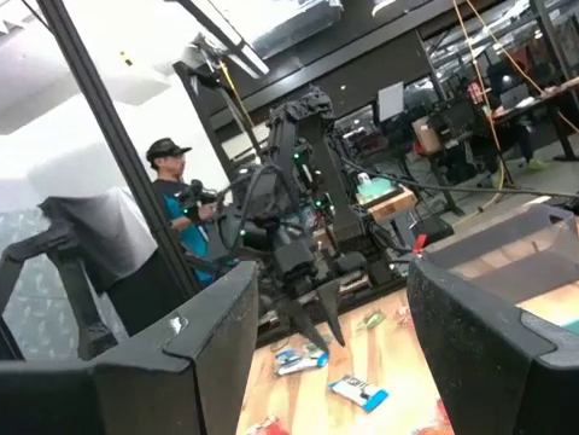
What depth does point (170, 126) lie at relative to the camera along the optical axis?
3056 millimetres

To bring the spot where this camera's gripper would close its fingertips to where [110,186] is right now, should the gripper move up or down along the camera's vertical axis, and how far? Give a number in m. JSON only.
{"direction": "up", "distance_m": 0.297}

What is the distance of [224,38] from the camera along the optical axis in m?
3.18

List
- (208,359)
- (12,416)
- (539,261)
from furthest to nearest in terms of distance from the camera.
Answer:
(539,261) > (208,359) > (12,416)

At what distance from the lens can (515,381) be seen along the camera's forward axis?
0.06 meters

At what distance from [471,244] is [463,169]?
3.76m

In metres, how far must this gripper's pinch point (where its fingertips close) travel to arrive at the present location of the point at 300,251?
0.40

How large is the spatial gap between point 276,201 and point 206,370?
0.51 m

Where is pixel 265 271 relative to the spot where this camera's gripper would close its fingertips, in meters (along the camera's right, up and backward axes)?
(-0.047, -0.055, -0.431)

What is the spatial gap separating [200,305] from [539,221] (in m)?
0.67

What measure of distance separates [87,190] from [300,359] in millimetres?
3544

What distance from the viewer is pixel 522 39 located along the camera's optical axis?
4.25 metres

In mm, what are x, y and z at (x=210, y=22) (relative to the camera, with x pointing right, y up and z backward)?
(-561, 1390, -2813)

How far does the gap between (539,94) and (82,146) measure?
4549 mm

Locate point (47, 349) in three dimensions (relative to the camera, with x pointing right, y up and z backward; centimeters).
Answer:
(-149.3, -81.6, -249.6)

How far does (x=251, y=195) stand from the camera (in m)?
0.59

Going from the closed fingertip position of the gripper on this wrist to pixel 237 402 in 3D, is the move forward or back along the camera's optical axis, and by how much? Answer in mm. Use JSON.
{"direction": "back", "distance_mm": 24}

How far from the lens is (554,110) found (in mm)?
3920

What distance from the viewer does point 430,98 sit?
4.35 metres

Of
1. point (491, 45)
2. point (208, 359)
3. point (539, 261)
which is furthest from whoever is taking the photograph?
point (491, 45)

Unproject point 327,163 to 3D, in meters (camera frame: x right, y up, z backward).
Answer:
(0.071, 0.100, -0.732)

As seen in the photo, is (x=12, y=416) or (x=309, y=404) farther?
(x=309, y=404)

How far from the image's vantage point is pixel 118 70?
2.89 m

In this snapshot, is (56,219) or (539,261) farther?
(56,219)

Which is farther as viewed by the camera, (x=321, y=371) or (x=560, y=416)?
(x=321, y=371)

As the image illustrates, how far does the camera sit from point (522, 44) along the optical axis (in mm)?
4259

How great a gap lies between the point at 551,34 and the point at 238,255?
515.5cm
